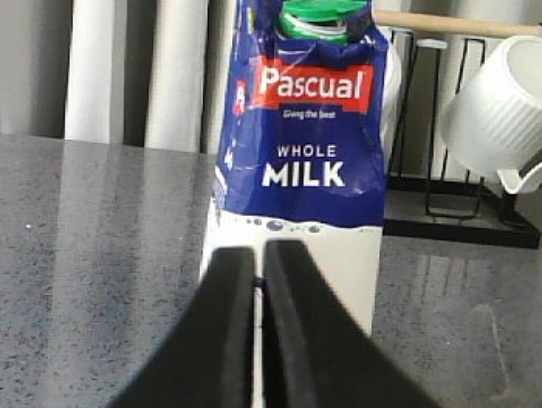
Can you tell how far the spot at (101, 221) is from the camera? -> 573 millimetres
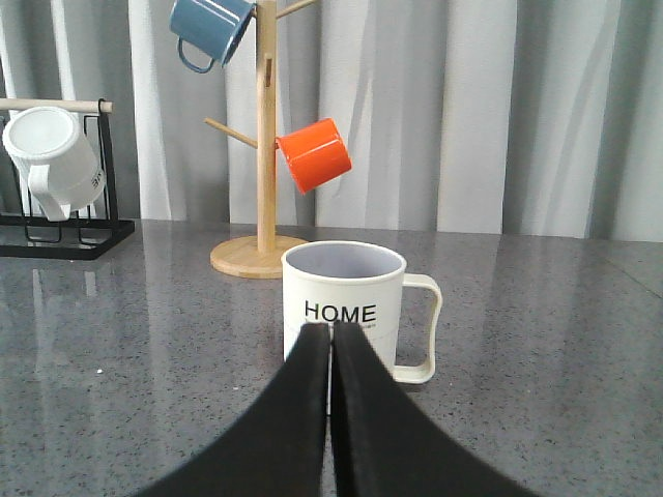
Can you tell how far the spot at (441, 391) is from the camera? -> 365 millimetres
